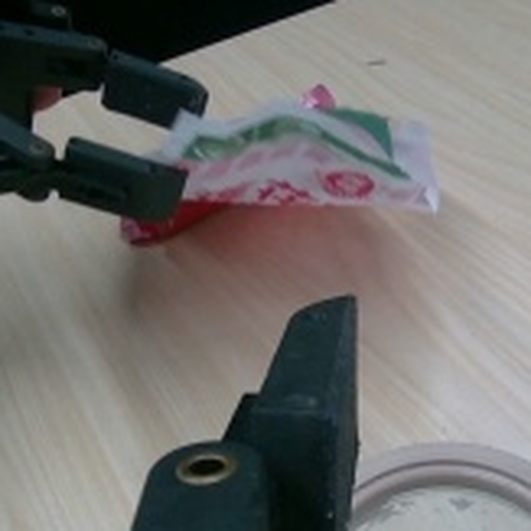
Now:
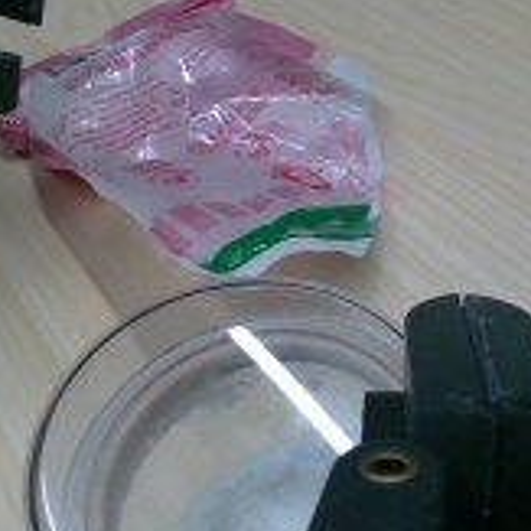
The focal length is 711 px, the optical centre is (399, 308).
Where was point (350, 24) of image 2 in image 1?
[446, 130]
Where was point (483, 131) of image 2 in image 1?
out of view
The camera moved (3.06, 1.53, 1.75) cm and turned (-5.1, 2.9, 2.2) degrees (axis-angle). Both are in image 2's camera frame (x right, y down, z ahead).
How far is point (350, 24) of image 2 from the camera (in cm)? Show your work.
Match in image 1: (446, 130)
Lens distortion: small
Without the rotation = (446, 130) rotated by (5.1, -2.9, -2.2) degrees = (402, 60)
Disparity in x = 402 − 350 = 52 px
Pixels from centre = 402 − 399 = 3 px
Depth = (focal length × move right − pixels from centre × move ahead) / disparity = (711 × 3.06 − 3 × 1.75) / 52 = (2175.66 − 5.25) / 52 = 2170.41 / 52 = 41.7 cm
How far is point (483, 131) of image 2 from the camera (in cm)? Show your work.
Match in image 1: out of view, so can't triangulate
Depth by eye ≈ 34.4 cm
